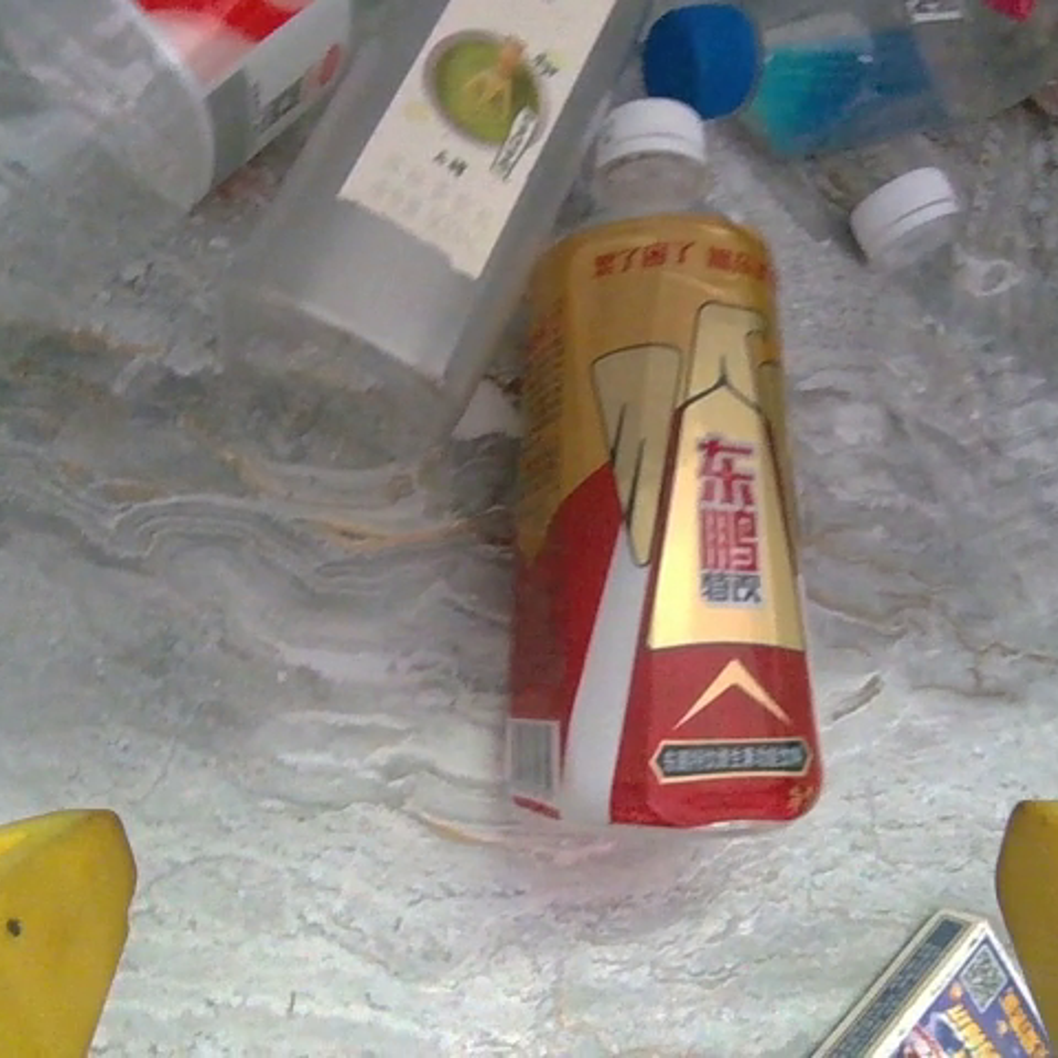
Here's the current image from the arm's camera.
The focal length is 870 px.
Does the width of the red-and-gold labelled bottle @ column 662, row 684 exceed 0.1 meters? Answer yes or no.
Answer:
No
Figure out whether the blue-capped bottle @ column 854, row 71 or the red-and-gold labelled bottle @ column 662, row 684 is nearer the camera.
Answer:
red-and-gold labelled bottle
